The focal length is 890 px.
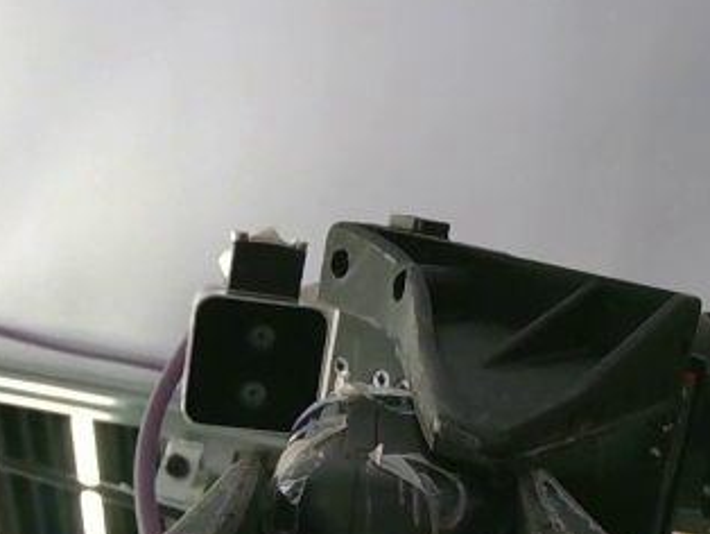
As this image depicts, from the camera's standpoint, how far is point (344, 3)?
0.664 meters

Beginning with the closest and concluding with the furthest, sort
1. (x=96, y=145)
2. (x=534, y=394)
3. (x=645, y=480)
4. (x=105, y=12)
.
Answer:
1. (x=534, y=394)
2. (x=645, y=480)
3. (x=105, y=12)
4. (x=96, y=145)

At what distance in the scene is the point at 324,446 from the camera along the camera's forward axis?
0.135 metres

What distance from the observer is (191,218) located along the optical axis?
77.7cm

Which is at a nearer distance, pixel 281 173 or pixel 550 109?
pixel 550 109

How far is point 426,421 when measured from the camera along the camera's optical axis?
13.7 cm

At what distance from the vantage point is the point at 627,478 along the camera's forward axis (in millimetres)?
193

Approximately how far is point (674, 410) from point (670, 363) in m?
0.018

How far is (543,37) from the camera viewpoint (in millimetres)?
639

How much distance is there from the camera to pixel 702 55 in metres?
0.617

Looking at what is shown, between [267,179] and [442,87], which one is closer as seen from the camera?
[442,87]

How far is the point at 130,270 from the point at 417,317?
2.204 feet

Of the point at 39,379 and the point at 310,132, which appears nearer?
the point at 310,132

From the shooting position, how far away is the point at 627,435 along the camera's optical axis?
0.192 meters

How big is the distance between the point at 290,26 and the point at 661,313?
1.803 ft

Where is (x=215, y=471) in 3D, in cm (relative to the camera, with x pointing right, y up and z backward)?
(-13.3, -19.7, -85.0)

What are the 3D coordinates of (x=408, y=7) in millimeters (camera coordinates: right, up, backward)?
(39, 184, -654)

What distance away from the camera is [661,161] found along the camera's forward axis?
657 millimetres

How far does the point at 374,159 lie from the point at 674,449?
534mm

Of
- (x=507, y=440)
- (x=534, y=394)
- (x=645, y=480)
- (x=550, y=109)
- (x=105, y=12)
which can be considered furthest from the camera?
(x=105, y=12)

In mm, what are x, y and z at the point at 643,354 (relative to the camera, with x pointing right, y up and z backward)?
(55, -17, -165)

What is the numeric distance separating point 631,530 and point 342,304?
0.298 ft

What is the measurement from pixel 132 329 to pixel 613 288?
70.5 cm
